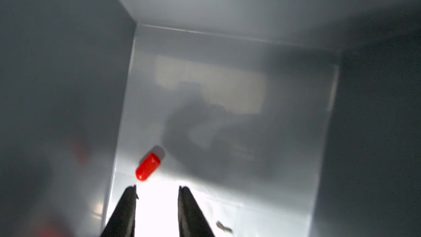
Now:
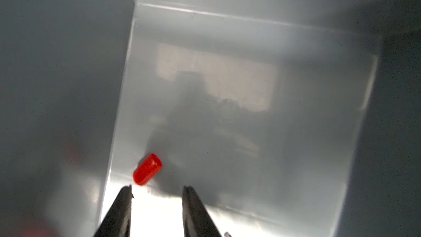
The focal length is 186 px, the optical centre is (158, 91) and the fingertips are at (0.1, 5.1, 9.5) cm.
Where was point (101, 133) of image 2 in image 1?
[109, 135]
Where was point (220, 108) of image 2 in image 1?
[209, 112]
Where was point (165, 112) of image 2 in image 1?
[163, 116]
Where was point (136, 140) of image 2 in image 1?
[138, 141]
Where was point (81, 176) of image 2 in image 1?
[87, 173]
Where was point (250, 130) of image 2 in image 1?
[237, 131]
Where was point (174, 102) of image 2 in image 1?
[171, 107]
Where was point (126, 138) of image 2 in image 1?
[130, 141]
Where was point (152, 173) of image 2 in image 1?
[152, 170]
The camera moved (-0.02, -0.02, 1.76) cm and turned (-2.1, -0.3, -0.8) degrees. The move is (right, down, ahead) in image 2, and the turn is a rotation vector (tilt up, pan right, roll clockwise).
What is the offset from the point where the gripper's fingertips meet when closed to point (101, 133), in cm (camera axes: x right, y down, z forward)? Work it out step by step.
Same point in image 1: (109, 135)
Lens distortion: small
Corrected for the turn = (109, 135) rotated by (2.1, 0.3, 0.8) degrees = (110, 127)
Disparity in x = 110 - 101 = 9 px, too small to triangulate
Depth by eye ≈ 10.2 cm
Right of the camera ≈ -3.1 cm
Down from the camera ≈ 2.1 cm
From the fingertips = (right, down, depth) - fingertips = (-3.1, 2.1, 10.2) - (0.1, 5.1, 9.5) = (-3.2, -3.0, 0.7) cm
Would the fingertips close on that exact spot? no
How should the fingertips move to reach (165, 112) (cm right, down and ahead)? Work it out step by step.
Same point in image 1: (163, 116)
Lens distortion: small
Corrected for the turn = (163, 116) rotated by (2.1, 0.3, 0.8) degrees = (164, 109)
Disparity in y = 109 - 112 = -3 px, too small to triangulate
Depth by eye ≈ 11.2 cm
Right of the camera = (x - centre x) * depth / focal length = (165 - 158) * 11.2 / 186 = 0.4 cm
Down from the camera = (y - centre y) * depth / focal length = (112 - 91) * 11.2 / 186 = 1.3 cm
From the fingertips = (right, down, depth) - fingertips = (0.4, 1.3, 11.2) - (0.1, 5.1, 9.5) = (0.3, -3.8, 1.7) cm
Would the fingertips close on that exact spot? no
